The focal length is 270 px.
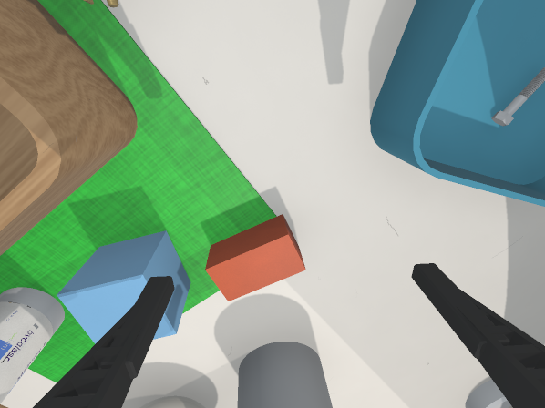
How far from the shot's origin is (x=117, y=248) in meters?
0.187

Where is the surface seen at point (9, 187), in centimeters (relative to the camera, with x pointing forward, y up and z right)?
(17.0, 1.1, -16.8)

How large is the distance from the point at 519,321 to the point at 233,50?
0.370 metres

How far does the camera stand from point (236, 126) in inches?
6.71

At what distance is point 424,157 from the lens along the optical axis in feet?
0.613

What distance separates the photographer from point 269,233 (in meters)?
0.182

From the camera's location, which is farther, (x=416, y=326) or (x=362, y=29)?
(x=416, y=326)

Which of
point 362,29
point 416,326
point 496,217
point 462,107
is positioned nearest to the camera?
point 362,29

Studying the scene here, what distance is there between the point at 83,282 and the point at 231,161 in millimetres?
114

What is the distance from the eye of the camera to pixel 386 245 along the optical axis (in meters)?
0.221

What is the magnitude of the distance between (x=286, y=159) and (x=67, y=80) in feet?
0.397

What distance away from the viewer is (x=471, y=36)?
157 mm

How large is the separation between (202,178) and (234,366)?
203mm

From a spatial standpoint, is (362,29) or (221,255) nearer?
(362,29)

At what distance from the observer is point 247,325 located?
0.246 meters

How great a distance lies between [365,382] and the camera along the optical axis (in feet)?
0.982

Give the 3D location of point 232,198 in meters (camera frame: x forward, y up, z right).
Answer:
(0.190, 0.004, -0.028)
